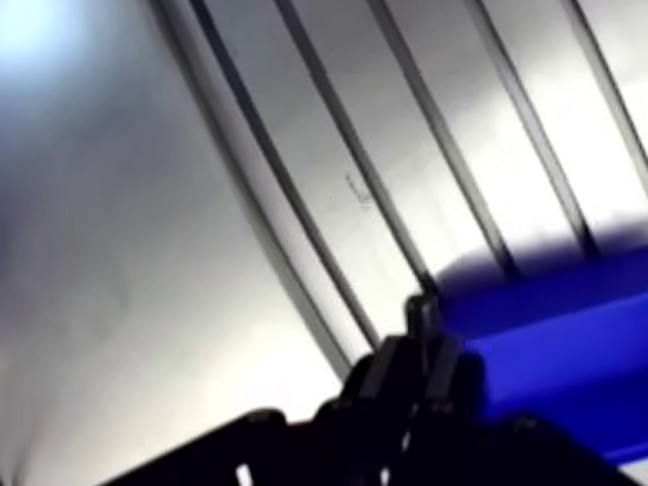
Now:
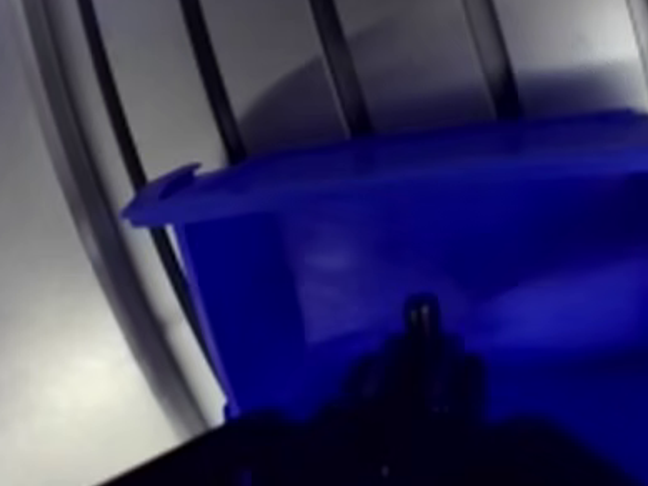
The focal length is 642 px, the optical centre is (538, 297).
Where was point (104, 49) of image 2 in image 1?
[321, 241]
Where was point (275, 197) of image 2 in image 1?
[520, 326]
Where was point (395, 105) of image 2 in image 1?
[531, 260]
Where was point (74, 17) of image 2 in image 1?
[295, 222]
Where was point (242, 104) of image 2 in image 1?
[437, 269]
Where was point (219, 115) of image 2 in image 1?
[419, 277]
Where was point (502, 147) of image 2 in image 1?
[614, 285]
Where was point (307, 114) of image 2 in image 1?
[480, 271]
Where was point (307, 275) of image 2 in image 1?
[488, 359]
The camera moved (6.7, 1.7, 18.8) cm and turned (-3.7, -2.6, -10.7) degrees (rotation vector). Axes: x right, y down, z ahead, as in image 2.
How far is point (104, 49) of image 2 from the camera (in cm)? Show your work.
Match in image 1: (321, 241)
Lens distortion: too large to triangulate
Estimated depth ≈ 19.9 cm
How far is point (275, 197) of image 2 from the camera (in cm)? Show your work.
Match in image 1: (520, 326)
Lens distortion: too large to triangulate
Estimated depth ≈ 14.1 cm
